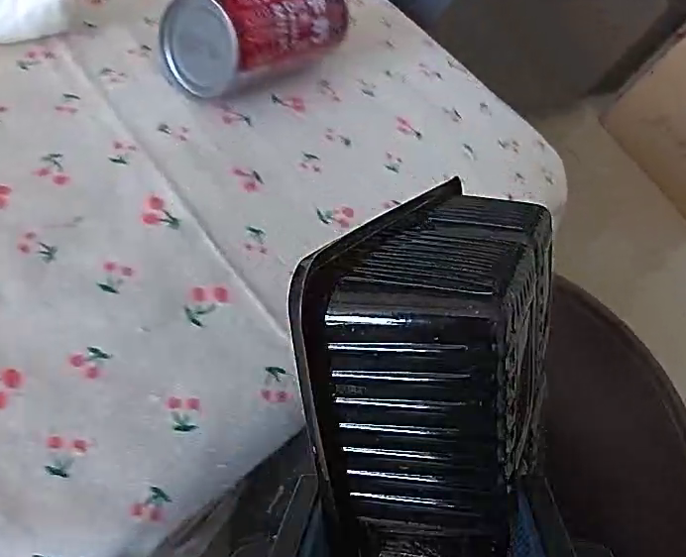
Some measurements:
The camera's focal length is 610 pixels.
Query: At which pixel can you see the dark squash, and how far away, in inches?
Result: This photo doesn't show any dark squash.
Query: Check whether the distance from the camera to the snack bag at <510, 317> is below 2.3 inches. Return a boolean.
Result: I can't answer that: there isn't a snack bag in the photo.
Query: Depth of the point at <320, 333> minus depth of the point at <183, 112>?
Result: -6.7 inches.
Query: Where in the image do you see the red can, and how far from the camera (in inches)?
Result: <256, 30>, 9.9 inches
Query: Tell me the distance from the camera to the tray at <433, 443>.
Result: 3.9 inches.
